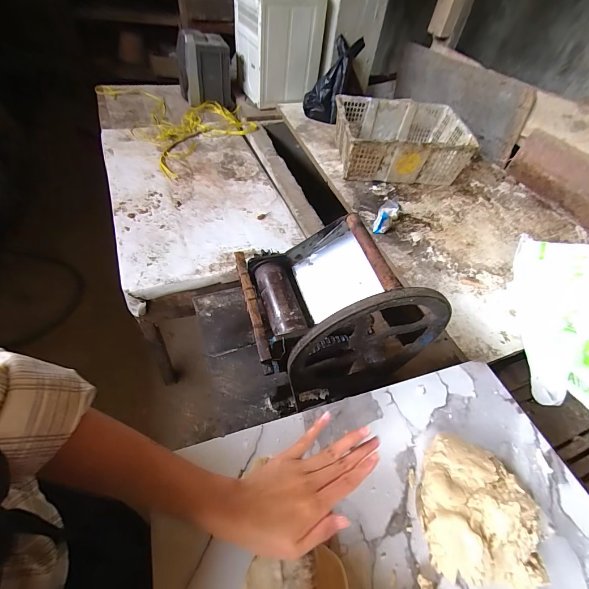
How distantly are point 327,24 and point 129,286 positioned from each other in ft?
4.715

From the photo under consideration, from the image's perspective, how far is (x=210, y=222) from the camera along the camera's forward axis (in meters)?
1.012

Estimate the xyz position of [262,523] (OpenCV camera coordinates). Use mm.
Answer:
(-29, 210, 291)

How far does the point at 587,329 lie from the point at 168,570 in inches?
36.22

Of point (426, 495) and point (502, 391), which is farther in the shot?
point (502, 391)

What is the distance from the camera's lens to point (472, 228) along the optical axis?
3.539 ft

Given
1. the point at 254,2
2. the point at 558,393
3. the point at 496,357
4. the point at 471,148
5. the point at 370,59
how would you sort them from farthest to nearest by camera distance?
the point at 370,59, the point at 254,2, the point at 471,148, the point at 496,357, the point at 558,393

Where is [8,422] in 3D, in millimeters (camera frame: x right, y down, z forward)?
(-219, 98, 242)

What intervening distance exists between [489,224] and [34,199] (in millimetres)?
2136

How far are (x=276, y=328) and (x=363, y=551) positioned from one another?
29.2 centimetres

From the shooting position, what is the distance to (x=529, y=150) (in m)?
1.258

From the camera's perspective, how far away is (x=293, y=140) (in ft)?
5.178

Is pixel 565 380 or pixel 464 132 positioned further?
pixel 464 132

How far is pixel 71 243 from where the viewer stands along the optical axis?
1.673 m

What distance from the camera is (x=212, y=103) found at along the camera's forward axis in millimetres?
1470

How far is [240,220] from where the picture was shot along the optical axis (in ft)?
3.399

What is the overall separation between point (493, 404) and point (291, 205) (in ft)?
2.782

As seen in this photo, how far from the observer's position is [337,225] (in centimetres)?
55.3

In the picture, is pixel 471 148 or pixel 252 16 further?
pixel 252 16

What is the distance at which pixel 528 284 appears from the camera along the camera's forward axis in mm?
836

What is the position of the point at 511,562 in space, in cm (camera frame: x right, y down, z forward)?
(20.4, 25.2, 29.8)

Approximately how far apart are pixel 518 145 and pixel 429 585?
1552 millimetres

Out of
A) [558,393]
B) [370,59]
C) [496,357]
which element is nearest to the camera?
[558,393]
